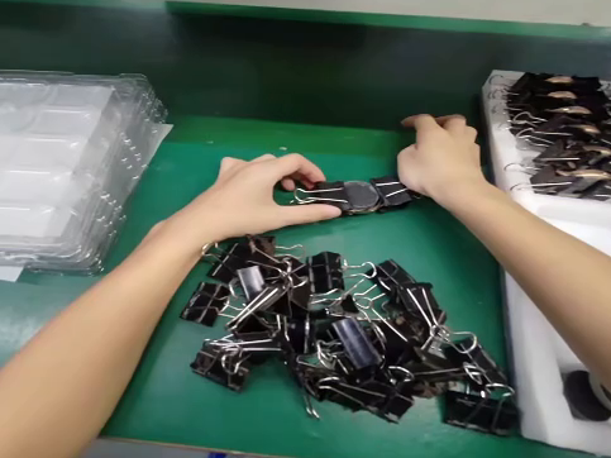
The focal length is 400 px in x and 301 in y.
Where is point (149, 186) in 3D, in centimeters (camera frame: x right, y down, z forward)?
(-15.6, -5.7, 38.4)

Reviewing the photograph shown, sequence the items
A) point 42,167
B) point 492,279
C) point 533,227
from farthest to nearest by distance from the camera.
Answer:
1. point 492,279
2. point 42,167
3. point 533,227

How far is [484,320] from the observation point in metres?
0.350

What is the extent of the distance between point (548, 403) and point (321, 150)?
336mm

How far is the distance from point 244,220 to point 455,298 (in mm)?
200

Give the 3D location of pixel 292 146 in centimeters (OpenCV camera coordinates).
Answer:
(-1.5, -12.4, 43.4)

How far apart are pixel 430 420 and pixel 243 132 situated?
37.9 centimetres

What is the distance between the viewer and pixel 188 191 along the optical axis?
0.386 meters

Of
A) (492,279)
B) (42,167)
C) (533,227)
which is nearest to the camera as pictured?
(533,227)

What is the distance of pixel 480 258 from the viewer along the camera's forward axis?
37.9 centimetres

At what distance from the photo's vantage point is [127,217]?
0.366 m

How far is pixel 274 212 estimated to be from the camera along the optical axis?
1.098 ft

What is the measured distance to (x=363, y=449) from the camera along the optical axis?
0.301 meters

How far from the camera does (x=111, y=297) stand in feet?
0.870

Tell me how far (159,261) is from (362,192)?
0.651 feet

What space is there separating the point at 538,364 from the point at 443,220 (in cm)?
16.4

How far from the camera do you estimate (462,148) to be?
0.373 metres

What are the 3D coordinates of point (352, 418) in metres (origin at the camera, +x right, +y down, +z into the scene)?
(0.032, 0.177, 0.309)

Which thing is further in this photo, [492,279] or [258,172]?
[492,279]

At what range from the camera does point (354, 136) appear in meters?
0.453

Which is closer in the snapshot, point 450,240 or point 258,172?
point 258,172

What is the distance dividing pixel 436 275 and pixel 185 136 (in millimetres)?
316

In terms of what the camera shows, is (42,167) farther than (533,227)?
Yes
